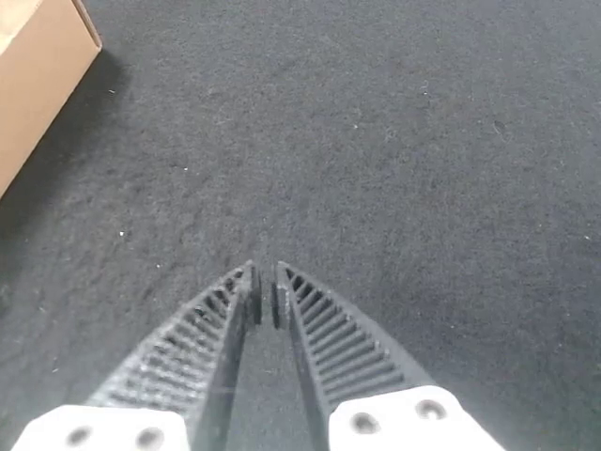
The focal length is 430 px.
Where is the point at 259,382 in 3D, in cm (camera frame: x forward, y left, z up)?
(17.3, 1.4, -6.6)

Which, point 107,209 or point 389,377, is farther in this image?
point 107,209

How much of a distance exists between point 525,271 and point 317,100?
134mm

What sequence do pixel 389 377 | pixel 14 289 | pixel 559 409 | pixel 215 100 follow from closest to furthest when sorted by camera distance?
pixel 389 377 < pixel 559 409 < pixel 14 289 < pixel 215 100

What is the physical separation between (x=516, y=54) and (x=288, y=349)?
0.21 metres

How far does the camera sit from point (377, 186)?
209mm

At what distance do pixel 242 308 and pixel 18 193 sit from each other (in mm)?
163

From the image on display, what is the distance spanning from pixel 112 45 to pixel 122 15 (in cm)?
2.7

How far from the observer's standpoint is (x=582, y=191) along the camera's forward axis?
203mm

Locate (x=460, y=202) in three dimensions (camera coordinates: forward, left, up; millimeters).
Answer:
(203, -79, 9)

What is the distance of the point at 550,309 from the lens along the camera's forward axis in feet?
0.59

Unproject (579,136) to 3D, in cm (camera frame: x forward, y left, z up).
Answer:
(21.6, -14.5, 4.3)

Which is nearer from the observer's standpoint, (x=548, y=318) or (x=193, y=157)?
(x=548, y=318)

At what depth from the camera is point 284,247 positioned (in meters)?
0.20

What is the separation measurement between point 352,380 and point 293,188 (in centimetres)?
13.0

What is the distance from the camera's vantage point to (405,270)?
0.19 meters

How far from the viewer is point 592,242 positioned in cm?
19.2

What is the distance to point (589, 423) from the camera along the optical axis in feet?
0.53

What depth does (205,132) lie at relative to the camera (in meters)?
0.23

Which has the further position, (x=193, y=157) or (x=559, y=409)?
(x=193, y=157)

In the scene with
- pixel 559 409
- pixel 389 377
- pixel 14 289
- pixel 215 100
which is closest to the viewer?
pixel 389 377

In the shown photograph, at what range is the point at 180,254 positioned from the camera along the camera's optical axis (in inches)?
7.79

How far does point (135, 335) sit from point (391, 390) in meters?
0.13
